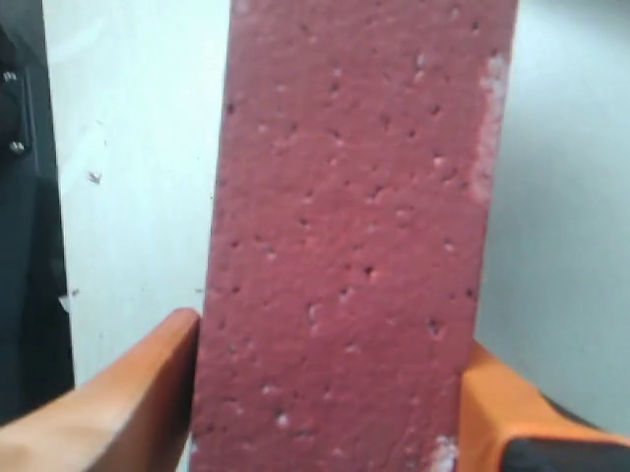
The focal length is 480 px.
Of the point at (614, 326) and the point at (40, 132), the lower depth value goes to the point at (614, 326).
Checking the point at (409, 346) against the point at (157, 140), the farther from the camera turns out to be the point at (157, 140).
The distance between the lens and the point at (592, 448) is 0.066 meters.
The estimated depth of the point at (175, 321) from the camera is 0.104 meters.
In the real scene, the point at (246, 434) and the point at (614, 326) are separated by 0.216 meters, point to point.
The point at (246, 434) sits 0.085 meters from the camera.
Taking depth into account, the point at (409, 346) and the point at (40, 132) are 0.422 meters apart.
